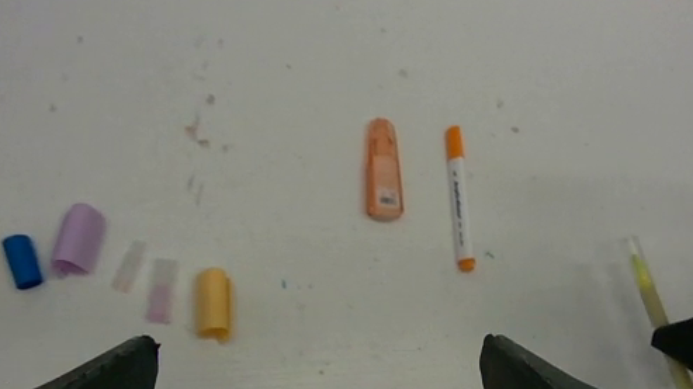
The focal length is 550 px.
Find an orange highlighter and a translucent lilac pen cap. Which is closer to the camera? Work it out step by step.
Orange highlighter: pixel (383, 163), depth ~ 41.1 cm
Translucent lilac pen cap: pixel (76, 249), depth ~ 32.5 cm
Comparison: 32.5 < 41.1
Closer to the camera: translucent lilac pen cap
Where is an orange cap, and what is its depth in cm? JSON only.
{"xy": [454, 136], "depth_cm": 44.5}
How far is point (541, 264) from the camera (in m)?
0.430
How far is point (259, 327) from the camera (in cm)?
35.5
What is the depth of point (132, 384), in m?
0.128
